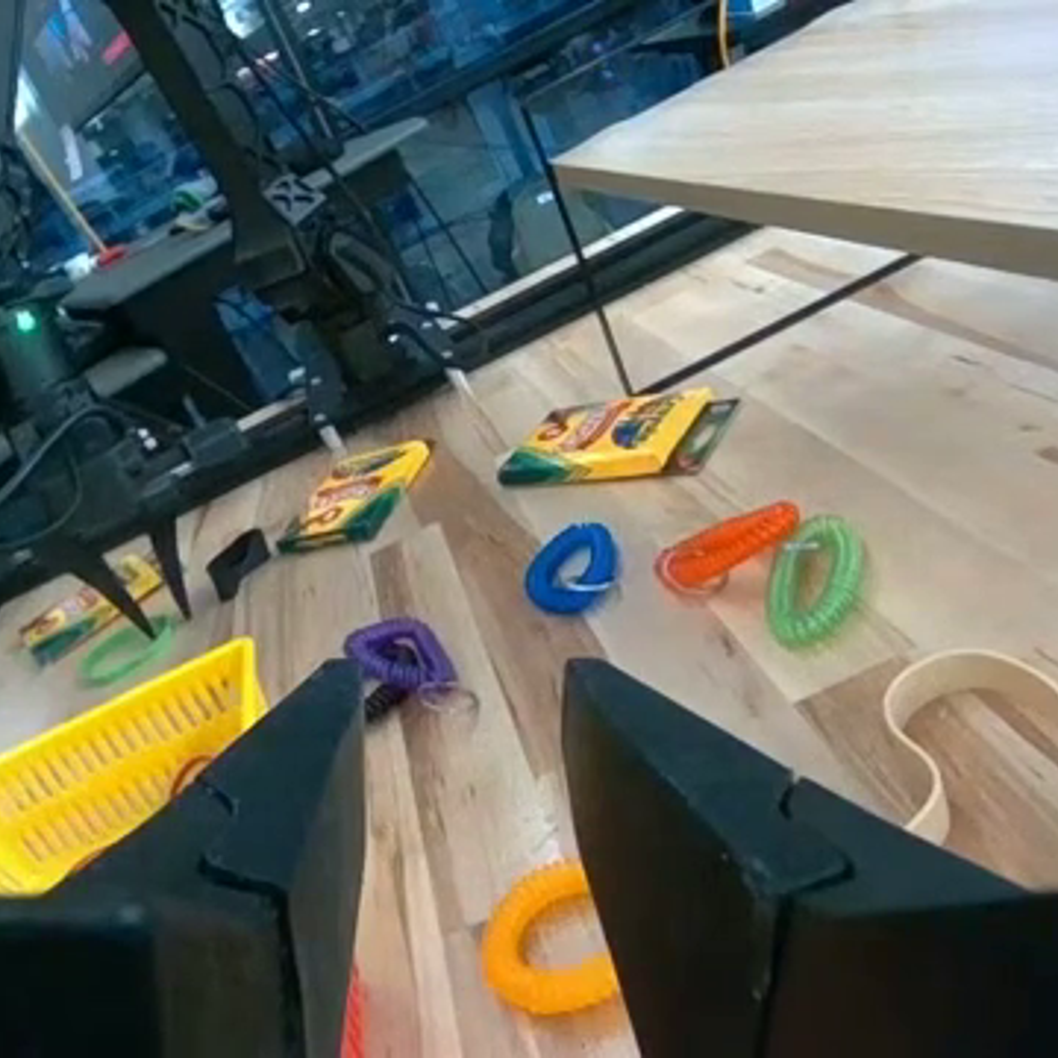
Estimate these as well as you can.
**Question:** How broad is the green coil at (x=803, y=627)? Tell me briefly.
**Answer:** 3.1 cm wide.

